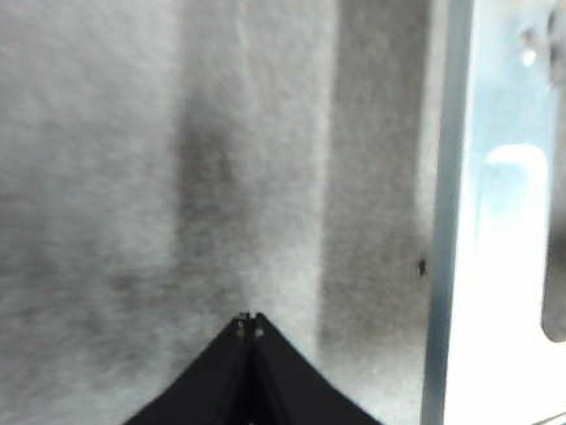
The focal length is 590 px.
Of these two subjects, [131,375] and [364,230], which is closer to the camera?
[131,375]

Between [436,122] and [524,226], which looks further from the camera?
[436,122]

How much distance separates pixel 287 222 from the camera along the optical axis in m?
0.142

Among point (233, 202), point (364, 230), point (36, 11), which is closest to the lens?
point (36, 11)

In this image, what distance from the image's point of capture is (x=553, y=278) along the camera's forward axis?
20.4 centimetres

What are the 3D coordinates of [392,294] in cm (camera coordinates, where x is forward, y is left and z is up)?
(16.4, -3.0, -2.2)

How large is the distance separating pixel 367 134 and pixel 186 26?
0.179 feet

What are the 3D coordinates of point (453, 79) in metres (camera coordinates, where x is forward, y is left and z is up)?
(0.113, -0.032, 0.025)

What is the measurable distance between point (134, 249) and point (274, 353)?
3.7 cm

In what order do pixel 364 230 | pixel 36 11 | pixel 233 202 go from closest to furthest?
pixel 36 11 → pixel 233 202 → pixel 364 230

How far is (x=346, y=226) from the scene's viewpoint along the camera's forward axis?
15.2 cm

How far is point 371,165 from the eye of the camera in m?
0.154

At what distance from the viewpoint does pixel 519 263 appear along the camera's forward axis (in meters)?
0.125

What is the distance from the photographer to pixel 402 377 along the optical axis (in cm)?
17.0

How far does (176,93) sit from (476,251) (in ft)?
0.221

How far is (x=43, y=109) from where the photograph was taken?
0.353ft

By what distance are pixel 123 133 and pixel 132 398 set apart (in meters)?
0.056

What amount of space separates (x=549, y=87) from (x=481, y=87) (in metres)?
0.019

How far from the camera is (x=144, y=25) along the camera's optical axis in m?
0.116

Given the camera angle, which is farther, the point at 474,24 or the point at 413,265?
the point at 413,265

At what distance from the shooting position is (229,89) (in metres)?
0.129

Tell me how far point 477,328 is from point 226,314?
0.053 metres

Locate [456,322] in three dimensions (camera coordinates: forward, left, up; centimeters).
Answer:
(11.6, -3.3, -2.1)
